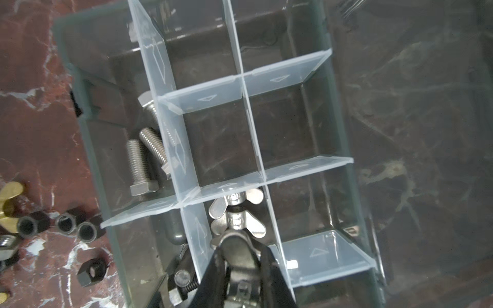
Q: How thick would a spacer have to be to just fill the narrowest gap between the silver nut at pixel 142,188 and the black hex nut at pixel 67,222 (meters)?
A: About 0.076 m
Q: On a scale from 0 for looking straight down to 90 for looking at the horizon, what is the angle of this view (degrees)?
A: About 2 deg
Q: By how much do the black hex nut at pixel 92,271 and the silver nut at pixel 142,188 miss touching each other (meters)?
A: About 0.087 m
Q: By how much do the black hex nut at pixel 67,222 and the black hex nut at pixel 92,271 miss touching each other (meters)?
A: About 0.031 m
